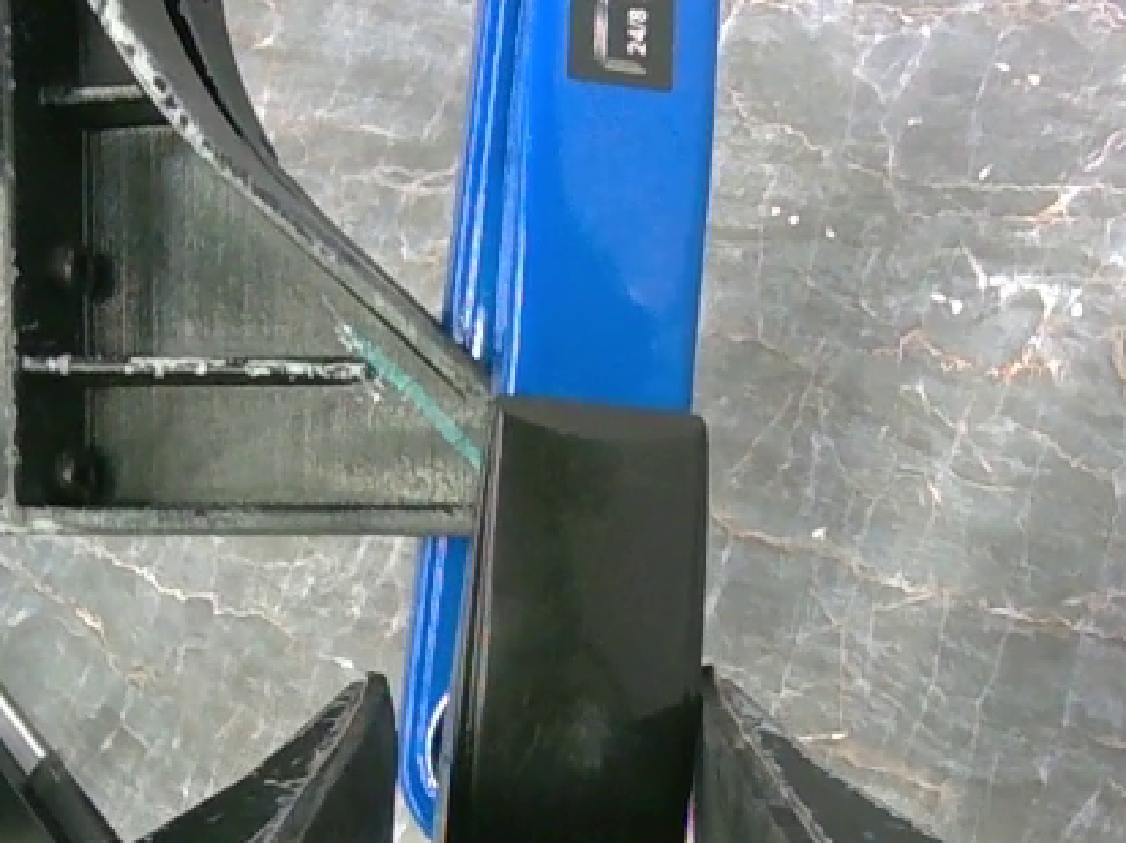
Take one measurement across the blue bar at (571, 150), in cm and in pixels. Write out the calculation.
Actual size ~ 3.5 cm
Edges: (468, 142), (710, 162)
Apparent size = sqrt((710 - 468)**2 + (162 - 142)**2) = 243 px
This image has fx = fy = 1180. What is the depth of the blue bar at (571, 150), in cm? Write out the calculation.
Depth = focal length * actual size / apparent size = 1180 * 3.5 / 243 = 17.0 cm
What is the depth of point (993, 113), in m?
0.342
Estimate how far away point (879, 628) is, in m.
0.308
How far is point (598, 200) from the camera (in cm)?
15.8
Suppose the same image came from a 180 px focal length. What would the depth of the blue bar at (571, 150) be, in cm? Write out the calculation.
Depth = focal length * actual size / apparent size = 180 * 3.5 / 243 = 2.6 cm
